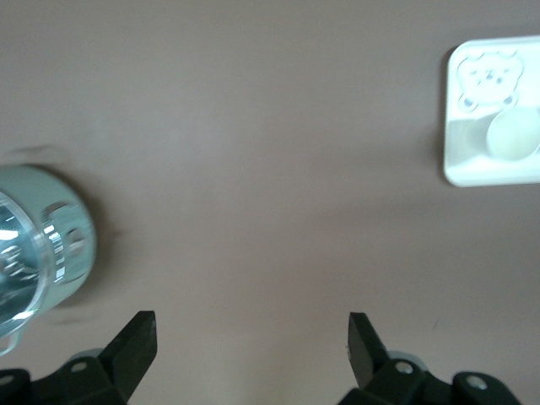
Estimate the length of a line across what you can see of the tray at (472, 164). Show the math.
Actual size ≈ 22.6 cm
Edge pixels: (491, 39), (491, 185)
Size in the image = 185 - 39 = 146 px
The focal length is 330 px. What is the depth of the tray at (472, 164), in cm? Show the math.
Distance from the camera = focal length * actual size / size in the image = 330 * 22.6 / 146 = 51.1 cm
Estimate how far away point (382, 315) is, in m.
0.590
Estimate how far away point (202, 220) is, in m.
0.565
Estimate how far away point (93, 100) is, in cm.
53.1
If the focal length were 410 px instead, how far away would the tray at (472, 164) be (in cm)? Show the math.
Distance from the camera = focal length * actual size / size in the image = 410 * 22.6 / 146 = 63.5 cm
